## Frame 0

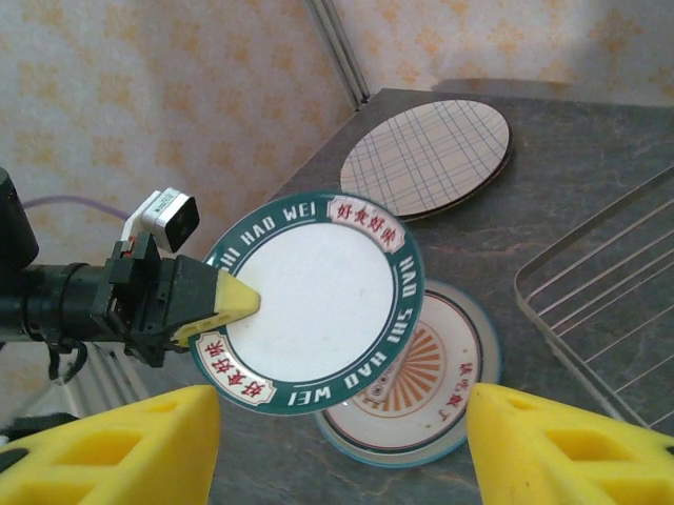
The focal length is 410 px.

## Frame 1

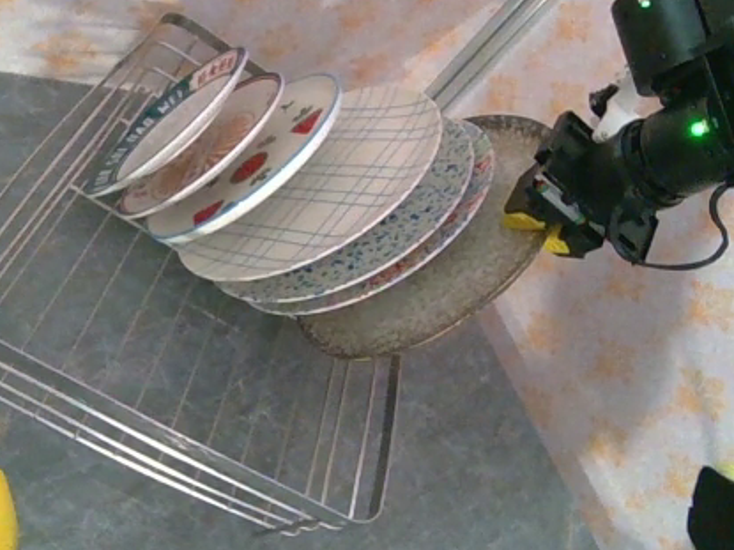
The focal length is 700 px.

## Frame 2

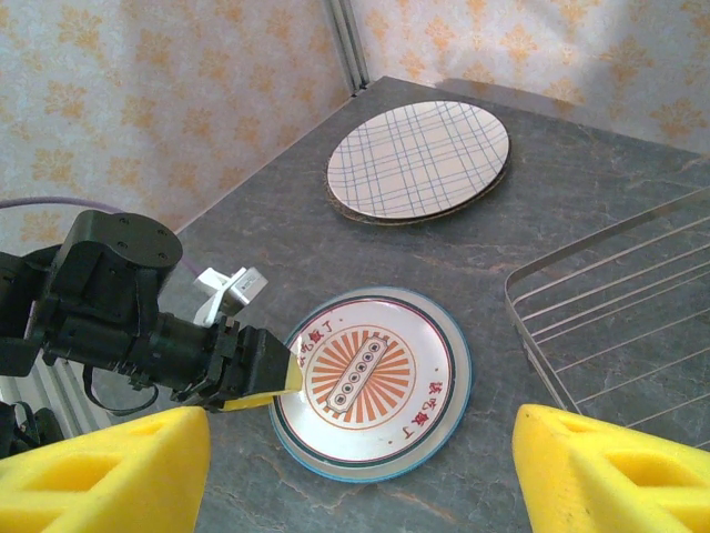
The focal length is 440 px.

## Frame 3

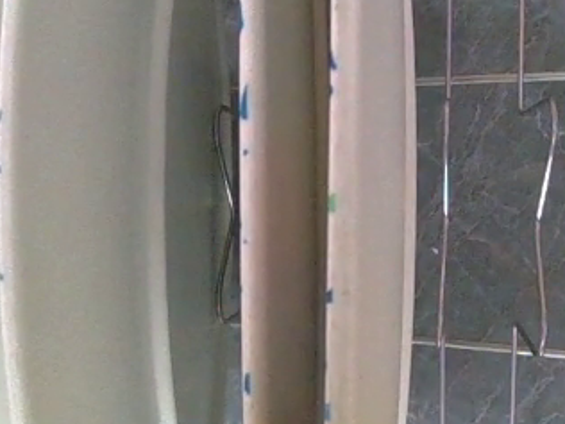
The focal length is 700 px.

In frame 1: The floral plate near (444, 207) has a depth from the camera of 52cm.
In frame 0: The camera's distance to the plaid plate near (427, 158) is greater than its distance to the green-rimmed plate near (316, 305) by 30cm.
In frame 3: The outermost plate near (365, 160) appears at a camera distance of 7cm.
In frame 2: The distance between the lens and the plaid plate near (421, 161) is 61cm.
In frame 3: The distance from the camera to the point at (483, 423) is 30cm.
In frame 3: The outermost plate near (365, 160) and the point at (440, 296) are 25cm apart.
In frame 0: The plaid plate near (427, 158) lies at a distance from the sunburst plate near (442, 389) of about 35cm.
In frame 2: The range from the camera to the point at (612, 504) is 6cm.
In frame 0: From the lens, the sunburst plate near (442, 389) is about 39cm away.
